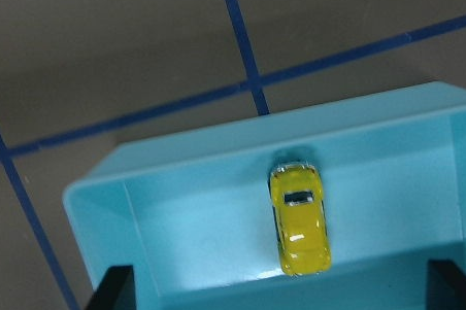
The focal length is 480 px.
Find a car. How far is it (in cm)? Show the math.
Pixel: (294, 181)
Edge pixels: (292, 163), (308, 273)
Size in pixels = sqrt((308 - 292)^2 + (273 - 163)^2) = 111 px
True size ≈ 10.4 cm
Distance from the camera = focal length * true size / size in pixels = 480 * 10.4 / 111 = 45.0 cm
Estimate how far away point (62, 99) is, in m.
0.426
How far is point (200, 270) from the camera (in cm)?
46.5
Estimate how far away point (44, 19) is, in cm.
40.8
